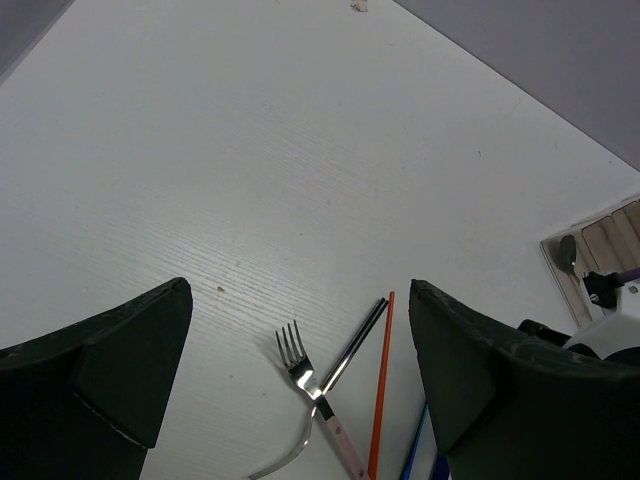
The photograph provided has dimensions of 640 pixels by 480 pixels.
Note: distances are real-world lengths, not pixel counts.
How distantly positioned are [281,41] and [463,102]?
0.276 metres

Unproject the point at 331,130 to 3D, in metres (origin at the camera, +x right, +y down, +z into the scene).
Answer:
(0.023, -0.134, 0.464)

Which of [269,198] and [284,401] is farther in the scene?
[269,198]

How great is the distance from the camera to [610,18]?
50.7 cm

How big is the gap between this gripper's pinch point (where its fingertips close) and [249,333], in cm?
23.3

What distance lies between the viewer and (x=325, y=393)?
37.7 centimetres

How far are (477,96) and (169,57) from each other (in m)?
0.433

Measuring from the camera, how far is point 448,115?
0.546 meters

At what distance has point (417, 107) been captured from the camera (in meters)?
0.528

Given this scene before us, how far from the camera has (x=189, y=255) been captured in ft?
1.198

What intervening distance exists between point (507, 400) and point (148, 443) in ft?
0.317

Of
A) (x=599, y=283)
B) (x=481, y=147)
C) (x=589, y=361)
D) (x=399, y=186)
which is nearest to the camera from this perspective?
(x=589, y=361)

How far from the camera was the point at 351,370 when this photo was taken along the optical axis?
39.3cm

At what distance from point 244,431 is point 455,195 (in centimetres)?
37.4

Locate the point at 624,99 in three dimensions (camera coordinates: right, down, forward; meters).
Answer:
(0.479, -0.221, 0.596)

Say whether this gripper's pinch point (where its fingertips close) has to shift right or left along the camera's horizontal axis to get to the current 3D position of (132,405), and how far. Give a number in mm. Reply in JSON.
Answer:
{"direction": "left", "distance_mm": 42}

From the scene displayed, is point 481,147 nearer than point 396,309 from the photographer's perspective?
No

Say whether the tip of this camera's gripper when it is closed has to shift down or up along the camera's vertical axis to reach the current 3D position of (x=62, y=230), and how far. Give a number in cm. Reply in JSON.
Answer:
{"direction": "up", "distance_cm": 2.8}

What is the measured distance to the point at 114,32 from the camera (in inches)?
15.59

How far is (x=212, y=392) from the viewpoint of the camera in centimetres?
34.1

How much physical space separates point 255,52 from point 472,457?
46.6cm

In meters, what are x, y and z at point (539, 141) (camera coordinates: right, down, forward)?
(0.356, -0.160, 0.609)

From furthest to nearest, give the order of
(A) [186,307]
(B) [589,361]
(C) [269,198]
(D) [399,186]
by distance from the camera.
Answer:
1. (D) [399,186]
2. (C) [269,198]
3. (A) [186,307]
4. (B) [589,361]

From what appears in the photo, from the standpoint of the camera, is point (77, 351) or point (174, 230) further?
point (174, 230)

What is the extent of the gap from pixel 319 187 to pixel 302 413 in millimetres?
233

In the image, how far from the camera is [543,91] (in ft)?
2.048

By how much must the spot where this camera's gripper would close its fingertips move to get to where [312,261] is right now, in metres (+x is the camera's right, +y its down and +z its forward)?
(0.005, 0.002, 0.261)
